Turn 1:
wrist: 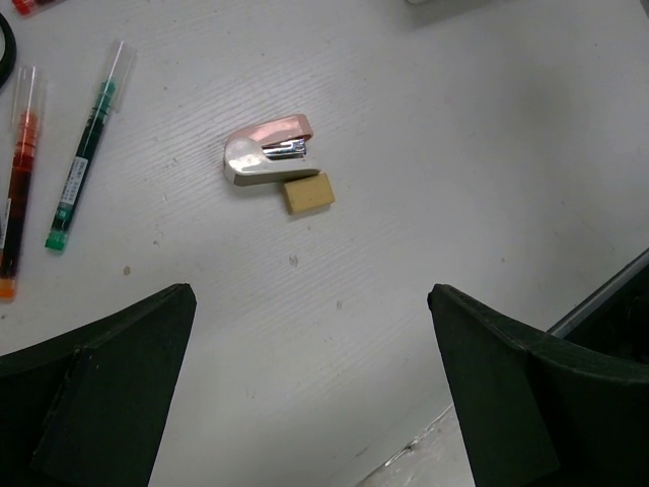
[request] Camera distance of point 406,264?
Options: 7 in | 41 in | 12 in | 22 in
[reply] 12 in
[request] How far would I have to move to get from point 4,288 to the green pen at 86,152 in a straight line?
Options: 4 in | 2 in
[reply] 4 in
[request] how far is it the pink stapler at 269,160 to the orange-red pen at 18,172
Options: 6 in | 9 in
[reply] 6 in
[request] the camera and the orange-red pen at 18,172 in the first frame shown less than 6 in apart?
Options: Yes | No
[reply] No
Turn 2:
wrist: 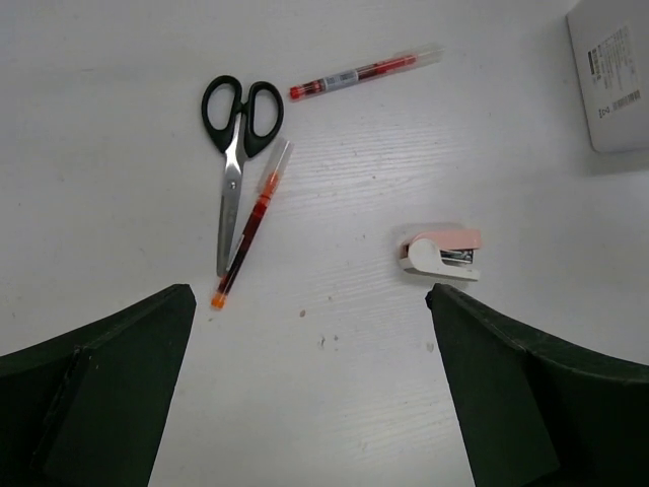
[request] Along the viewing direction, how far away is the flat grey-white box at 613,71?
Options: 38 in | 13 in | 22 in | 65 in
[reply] 13 in
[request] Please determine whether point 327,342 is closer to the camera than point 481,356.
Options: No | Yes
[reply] No
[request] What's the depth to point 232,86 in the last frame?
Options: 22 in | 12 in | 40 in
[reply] 12 in
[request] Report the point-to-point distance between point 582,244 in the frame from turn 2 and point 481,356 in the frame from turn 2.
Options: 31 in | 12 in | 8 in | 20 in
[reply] 12 in
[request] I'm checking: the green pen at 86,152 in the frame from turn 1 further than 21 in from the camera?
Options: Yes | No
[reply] No
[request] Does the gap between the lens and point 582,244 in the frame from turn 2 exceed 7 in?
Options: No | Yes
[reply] Yes
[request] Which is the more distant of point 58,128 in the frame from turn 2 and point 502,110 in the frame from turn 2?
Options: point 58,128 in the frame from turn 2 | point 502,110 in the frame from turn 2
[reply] point 502,110 in the frame from turn 2
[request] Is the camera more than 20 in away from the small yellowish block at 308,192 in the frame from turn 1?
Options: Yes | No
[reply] No
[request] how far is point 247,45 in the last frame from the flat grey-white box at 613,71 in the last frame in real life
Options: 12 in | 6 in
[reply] 12 in
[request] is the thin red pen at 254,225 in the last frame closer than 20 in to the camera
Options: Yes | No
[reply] Yes
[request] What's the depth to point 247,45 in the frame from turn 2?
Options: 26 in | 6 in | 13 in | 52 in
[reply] 13 in
